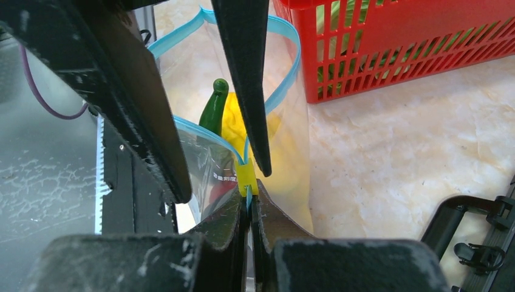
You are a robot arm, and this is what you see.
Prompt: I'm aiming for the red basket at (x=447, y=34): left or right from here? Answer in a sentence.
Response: With the gripper as reference, the red basket sits to the right.

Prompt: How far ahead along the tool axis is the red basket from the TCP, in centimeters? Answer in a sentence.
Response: The forward distance from the fingertips along the gripper's pointing direction to the red basket is 24.7cm.

